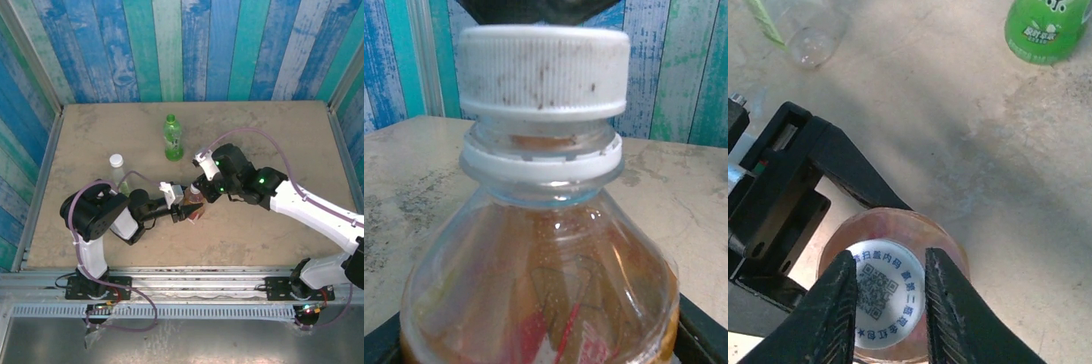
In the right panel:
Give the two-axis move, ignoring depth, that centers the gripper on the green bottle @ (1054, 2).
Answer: Approximately 11.9 cm to the right and 5.2 cm up.
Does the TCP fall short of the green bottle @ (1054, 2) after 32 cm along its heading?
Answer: no
